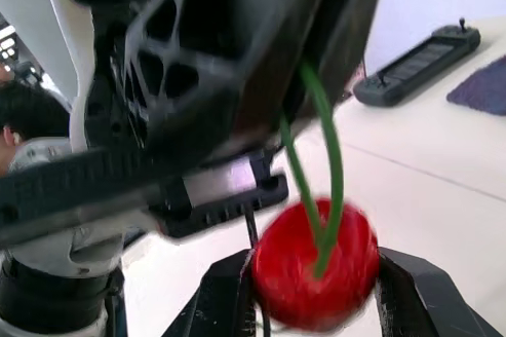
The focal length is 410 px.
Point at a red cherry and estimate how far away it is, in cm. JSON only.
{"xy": [304, 302], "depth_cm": 7.8}
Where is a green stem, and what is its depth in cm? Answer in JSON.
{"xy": [285, 135], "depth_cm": 6.5}
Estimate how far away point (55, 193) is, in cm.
9.4
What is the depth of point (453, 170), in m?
0.42
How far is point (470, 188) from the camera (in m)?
0.39
